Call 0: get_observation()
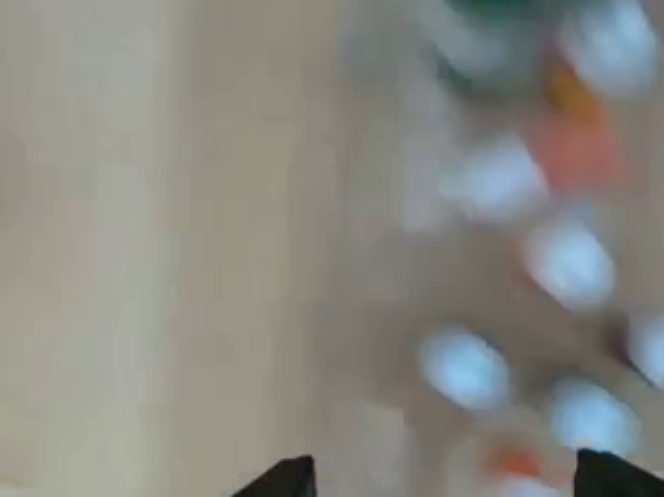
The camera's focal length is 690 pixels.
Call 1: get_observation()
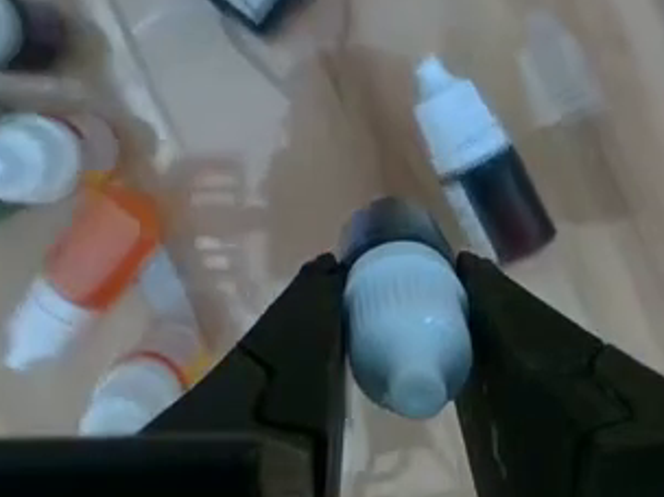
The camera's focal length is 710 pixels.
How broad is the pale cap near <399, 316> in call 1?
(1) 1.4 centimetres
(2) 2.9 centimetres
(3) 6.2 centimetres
1
